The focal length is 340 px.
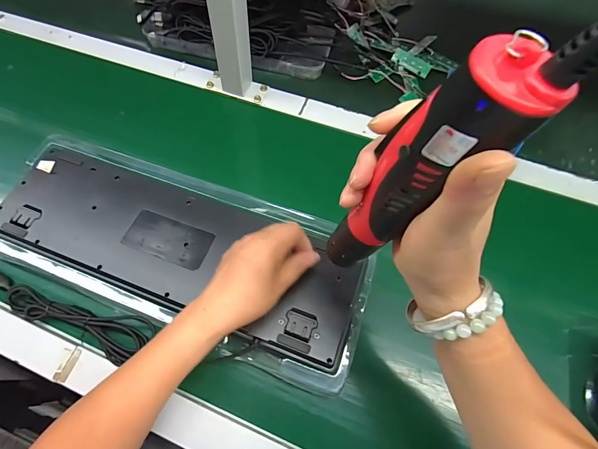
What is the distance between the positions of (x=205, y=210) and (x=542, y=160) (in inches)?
18.57

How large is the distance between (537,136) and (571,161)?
55mm

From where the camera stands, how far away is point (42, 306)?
14.41 inches

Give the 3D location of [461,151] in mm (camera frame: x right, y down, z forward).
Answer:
(65, -29, 145)

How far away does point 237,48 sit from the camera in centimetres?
46.0

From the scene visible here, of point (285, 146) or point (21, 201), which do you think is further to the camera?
point (285, 146)

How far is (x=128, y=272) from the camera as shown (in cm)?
36.4

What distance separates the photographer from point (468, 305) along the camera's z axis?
21.2 cm

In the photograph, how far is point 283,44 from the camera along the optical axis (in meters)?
0.574

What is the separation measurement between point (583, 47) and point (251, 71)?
488mm

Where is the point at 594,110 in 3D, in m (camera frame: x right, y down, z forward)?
(0.408, -0.159, 0.518)

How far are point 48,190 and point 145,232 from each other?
0.489 ft

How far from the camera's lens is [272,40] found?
545 millimetres

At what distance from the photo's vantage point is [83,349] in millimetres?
363

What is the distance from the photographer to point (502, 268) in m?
0.558

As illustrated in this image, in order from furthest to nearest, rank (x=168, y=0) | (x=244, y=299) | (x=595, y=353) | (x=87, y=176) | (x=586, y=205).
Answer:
(x=168, y=0) → (x=586, y=205) → (x=87, y=176) → (x=595, y=353) → (x=244, y=299)

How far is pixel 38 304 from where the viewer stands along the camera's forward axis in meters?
0.368

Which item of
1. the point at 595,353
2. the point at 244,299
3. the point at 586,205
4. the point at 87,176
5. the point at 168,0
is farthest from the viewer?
the point at 168,0

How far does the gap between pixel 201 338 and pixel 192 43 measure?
508mm

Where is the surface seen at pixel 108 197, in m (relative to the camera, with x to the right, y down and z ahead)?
(-0.241, -0.033, 0.409)

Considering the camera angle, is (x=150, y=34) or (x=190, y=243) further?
(x=150, y=34)

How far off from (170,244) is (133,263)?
0.146 ft

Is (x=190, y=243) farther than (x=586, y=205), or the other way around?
(x=586, y=205)
